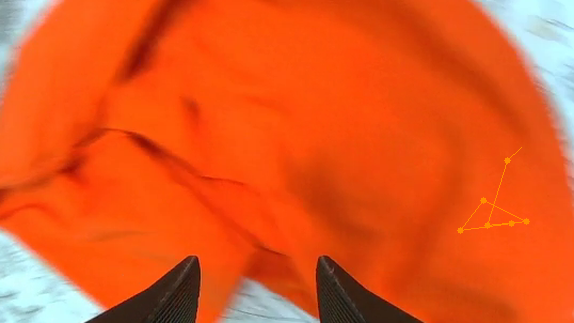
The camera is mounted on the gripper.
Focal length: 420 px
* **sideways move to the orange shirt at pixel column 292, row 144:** right by 0.02 metres
